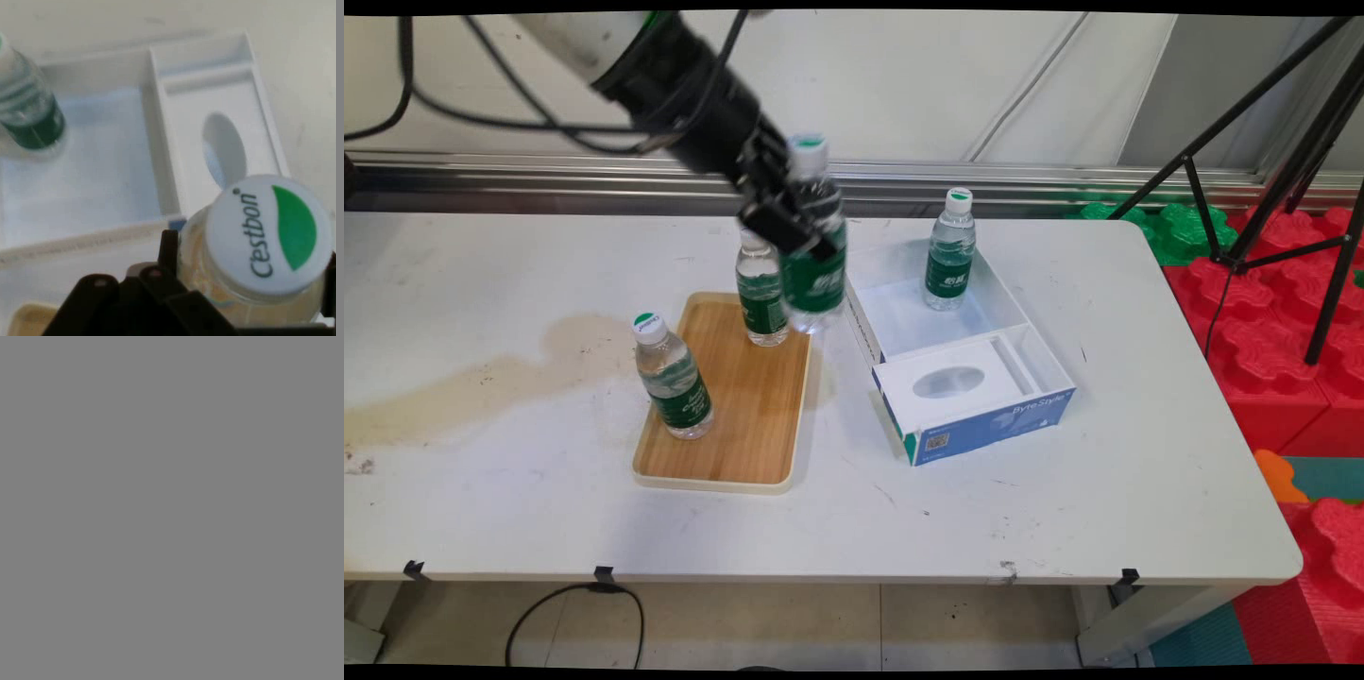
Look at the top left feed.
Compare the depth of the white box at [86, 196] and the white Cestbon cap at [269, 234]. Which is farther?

white box

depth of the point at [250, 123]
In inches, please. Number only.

19.3

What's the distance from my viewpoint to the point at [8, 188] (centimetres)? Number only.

51.4

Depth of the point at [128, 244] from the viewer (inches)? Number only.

18.8

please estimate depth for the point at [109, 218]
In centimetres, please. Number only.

49.9

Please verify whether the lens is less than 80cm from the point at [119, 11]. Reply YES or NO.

YES

